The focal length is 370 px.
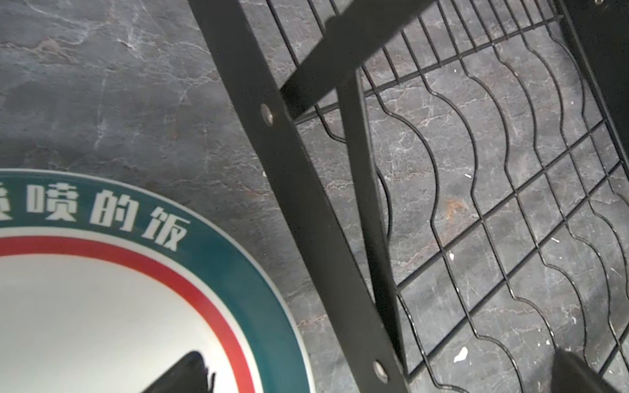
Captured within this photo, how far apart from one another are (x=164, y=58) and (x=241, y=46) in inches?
2.49

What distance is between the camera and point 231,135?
187 millimetres

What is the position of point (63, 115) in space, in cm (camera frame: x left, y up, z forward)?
(9.9, 3.2, 16.7)

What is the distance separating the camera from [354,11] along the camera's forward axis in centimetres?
7.9

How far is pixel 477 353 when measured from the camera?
8.62 inches

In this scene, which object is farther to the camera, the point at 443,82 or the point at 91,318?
the point at 443,82

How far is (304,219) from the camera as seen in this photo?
0.482ft

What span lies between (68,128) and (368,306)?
0.451 feet

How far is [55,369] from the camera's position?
15.4 centimetres

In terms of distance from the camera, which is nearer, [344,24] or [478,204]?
[344,24]

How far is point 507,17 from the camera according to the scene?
26.2 centimetres

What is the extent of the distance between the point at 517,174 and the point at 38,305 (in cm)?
26.4

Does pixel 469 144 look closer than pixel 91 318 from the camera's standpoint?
No

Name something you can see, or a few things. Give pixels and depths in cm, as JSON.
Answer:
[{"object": "teal-red rim plate", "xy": [29, 336], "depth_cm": 15.2}]

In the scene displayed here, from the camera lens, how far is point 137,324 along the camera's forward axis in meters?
0.163

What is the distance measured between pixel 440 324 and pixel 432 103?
0.413 ft

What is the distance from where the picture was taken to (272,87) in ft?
0.417

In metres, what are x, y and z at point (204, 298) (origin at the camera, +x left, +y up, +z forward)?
(0.042, -0.038, 0.166)
